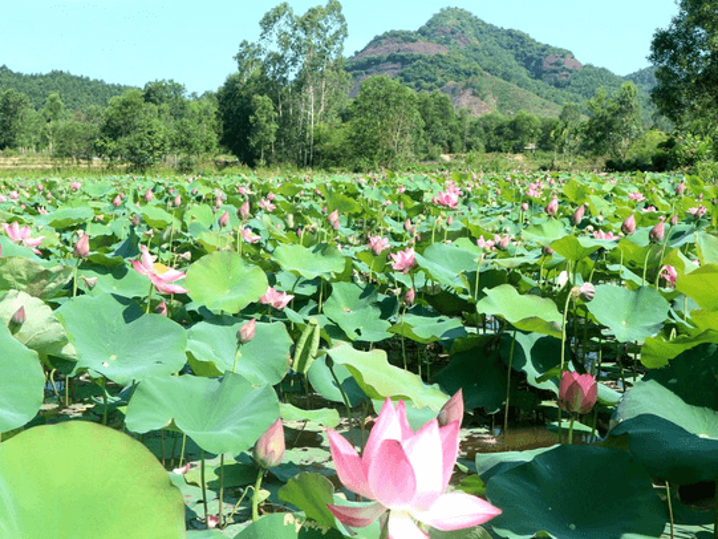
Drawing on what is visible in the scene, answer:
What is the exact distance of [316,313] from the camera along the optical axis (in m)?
2.48

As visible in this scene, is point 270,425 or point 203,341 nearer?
point 270,425

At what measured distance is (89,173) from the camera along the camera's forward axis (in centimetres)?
1668

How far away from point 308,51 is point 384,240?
32730 millimetres

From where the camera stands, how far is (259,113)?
34736 millimetres

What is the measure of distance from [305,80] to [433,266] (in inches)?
1302

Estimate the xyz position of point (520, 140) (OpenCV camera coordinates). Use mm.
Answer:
(16976, -13576, 69328)

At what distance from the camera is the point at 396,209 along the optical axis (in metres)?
5.15

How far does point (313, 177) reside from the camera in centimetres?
1263

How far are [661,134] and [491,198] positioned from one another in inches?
1362

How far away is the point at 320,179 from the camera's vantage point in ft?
34.6

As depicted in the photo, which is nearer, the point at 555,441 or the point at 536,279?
the point at 555,441

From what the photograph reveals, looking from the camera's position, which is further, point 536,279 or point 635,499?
point 536,279

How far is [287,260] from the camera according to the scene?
241cm

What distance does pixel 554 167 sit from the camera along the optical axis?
2452 cm

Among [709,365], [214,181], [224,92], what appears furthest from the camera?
[224,92]

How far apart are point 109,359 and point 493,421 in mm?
1135

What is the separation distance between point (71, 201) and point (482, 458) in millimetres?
4561

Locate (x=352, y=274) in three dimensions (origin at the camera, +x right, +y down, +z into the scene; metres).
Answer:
(-0.03, 0.02, 2.75)

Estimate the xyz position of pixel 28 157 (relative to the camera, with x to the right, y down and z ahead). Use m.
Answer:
(-23.47, -7.96, 46.40)

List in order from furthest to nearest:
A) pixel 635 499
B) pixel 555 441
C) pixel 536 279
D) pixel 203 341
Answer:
pixel 536 279 > pixel 555 441 > pixel 203 341 > pixel 635 499

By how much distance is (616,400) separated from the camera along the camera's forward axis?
1546 mm

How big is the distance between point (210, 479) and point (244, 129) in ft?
136
